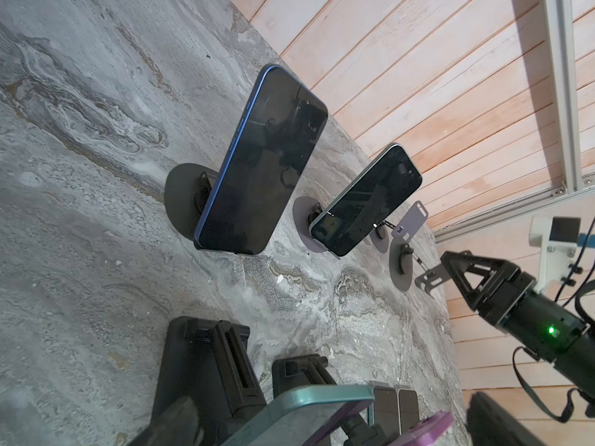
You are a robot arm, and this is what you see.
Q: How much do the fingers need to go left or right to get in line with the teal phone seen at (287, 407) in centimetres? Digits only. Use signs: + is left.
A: +2
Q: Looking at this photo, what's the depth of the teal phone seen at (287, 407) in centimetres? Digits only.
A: 12
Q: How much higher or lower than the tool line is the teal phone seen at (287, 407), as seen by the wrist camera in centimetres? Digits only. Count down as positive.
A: +2
